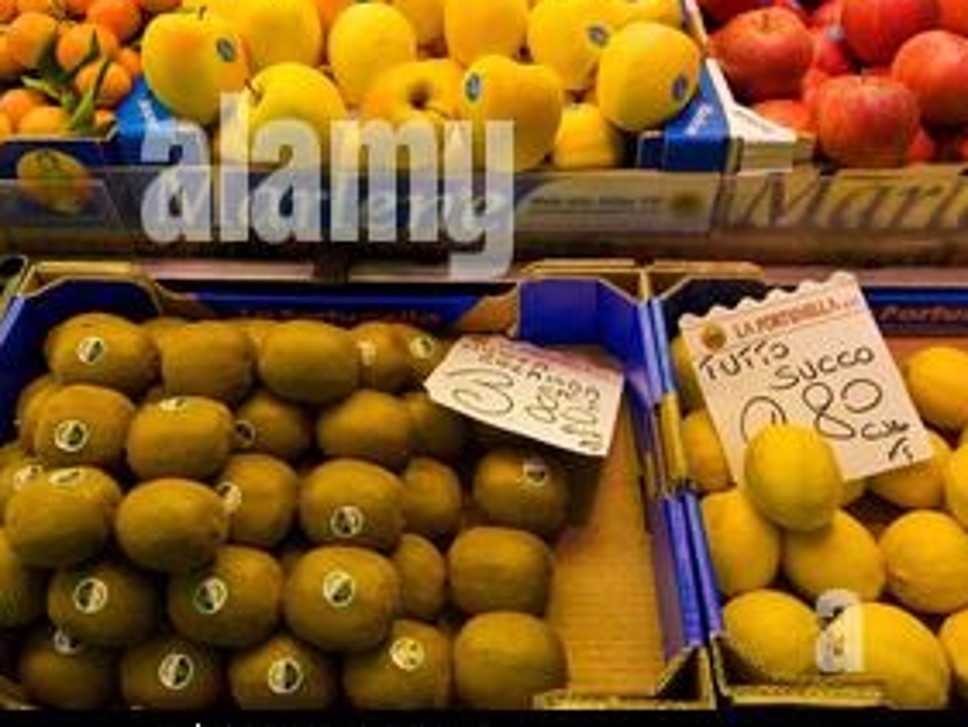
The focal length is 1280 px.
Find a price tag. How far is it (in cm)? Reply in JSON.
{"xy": [807, 377], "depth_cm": 75.4}
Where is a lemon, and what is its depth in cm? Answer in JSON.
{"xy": [890, 652], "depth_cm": 64.5}
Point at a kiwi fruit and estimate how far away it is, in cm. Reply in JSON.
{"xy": [508, 659], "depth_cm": 64.2}
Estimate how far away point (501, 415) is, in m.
0.734
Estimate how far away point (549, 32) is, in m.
0.863
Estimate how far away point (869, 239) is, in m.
0.857
